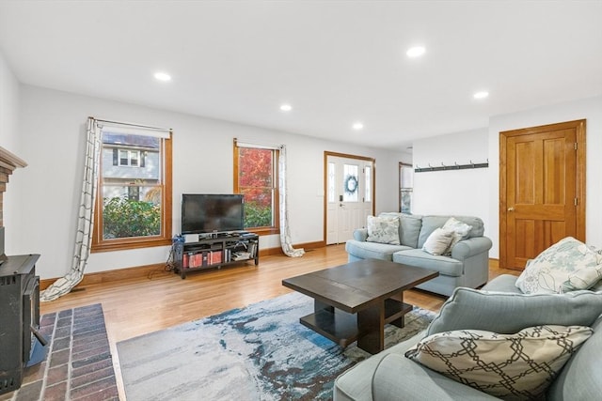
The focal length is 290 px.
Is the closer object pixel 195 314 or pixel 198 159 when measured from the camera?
pixel 195 314

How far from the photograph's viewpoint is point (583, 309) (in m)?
0.90

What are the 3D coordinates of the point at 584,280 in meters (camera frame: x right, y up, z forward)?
(1.57, -0.44, 1.58)

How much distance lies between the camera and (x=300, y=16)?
2.01 metres

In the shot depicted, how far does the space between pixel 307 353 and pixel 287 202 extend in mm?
3590

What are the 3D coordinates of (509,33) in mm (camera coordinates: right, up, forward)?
(1598, 1284, 2189)

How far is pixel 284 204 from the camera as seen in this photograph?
211 inches

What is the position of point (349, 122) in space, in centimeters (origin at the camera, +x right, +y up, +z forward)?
(83, 133, 488)

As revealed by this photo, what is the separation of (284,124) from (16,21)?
341cm

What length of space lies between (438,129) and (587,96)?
6.66ft

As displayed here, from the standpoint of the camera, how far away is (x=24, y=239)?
128 inches

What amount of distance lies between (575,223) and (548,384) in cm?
414

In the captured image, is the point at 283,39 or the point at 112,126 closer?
the point at 283,39

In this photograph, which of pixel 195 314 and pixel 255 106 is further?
pixel 255 106

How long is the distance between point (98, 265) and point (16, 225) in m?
0.94

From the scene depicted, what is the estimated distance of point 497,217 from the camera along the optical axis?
4496mm

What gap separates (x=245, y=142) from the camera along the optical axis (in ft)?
16.2

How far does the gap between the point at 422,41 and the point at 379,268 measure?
6.50 ft

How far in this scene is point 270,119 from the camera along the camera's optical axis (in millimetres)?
4660

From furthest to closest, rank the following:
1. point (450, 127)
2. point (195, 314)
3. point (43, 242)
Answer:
point (450, 127) > point (43, 242) > point (195, 314)

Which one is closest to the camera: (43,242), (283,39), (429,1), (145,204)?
(429,1)

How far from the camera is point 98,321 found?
2.55m

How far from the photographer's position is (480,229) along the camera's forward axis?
3547 millimetres
